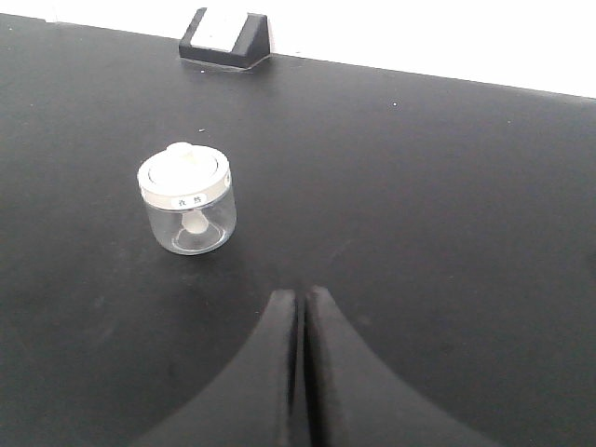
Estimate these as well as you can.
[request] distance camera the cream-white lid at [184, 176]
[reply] 39.9cm
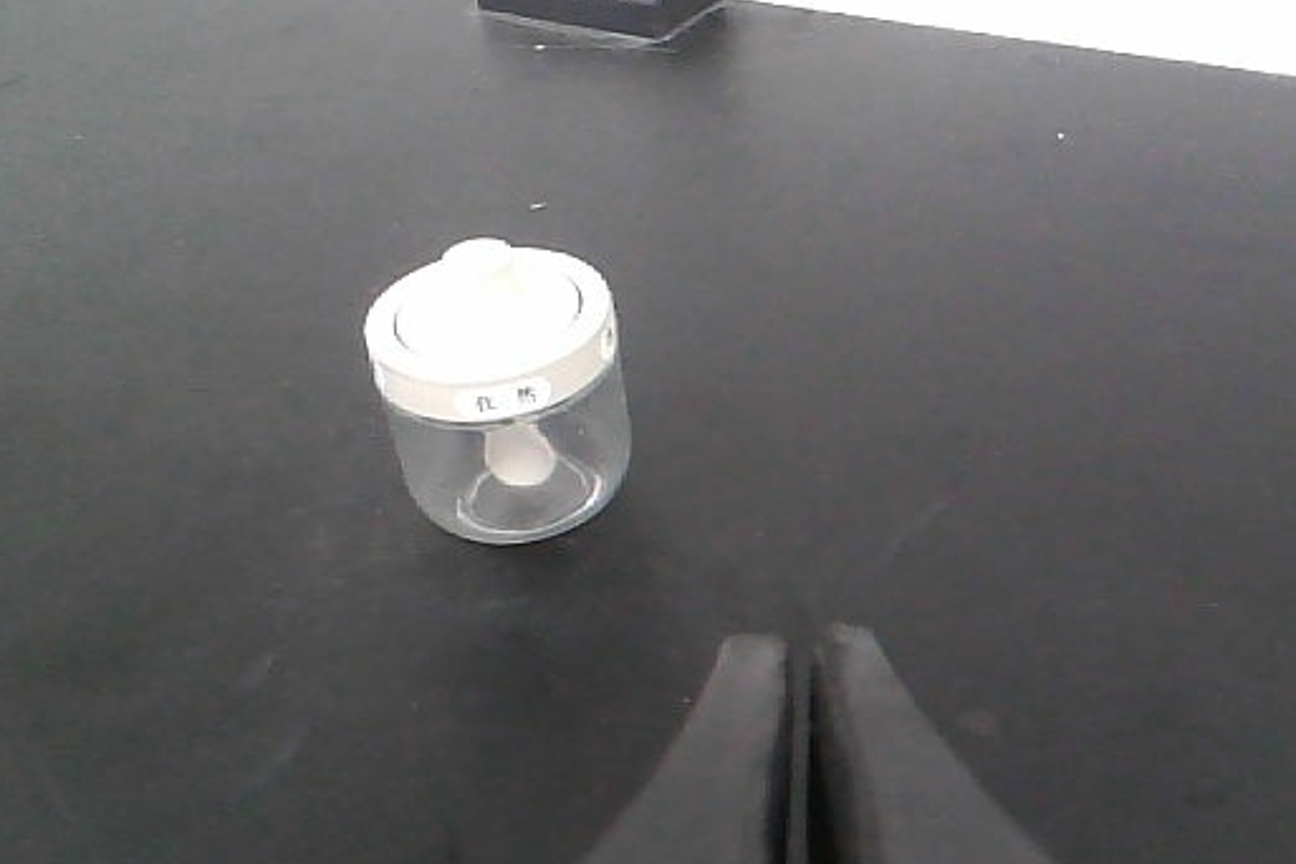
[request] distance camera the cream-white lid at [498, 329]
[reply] 40.1cm
